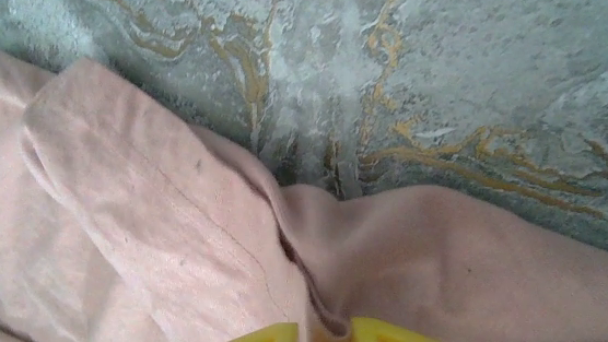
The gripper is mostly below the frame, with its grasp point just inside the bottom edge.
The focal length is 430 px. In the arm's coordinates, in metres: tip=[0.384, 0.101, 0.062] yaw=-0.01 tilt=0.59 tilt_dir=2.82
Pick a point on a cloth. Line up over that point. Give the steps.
Cloth: pixel (136, 243)
Where the gripper would land: (393, 269)
Offset right in the picture ≈ -0.093 m
Offset up in the picture ≈ -0.005 m (measured parallel to the ground, though from here the point appears above the landing spot)
Picture right, in the arm's axes = (cos(yaw), sin(yaw)) = (cos(-0.01), sin(-0.01)) = (1.000, -0.010)
Picture up, in the arm's axes = (-sin(yaw), cos(yaw)) = (0.010, 1.000)
Move = offset right · picture right + offset up · picture up = -0.093 · (1.000, -0.010) + (-0.005) · (0.010, 1.000) = (-0.093, -0.004) m
Goal = tip + move = (0.384, 0.101) + (-0.093, -0.004) = (0.291, 0.097) m
Distance to move = √((-0.093)² + (-0.004)²) = 0.093 m
Lined up to begin with (within 0.02 m)? 0.093 ≥ 0.02, so no
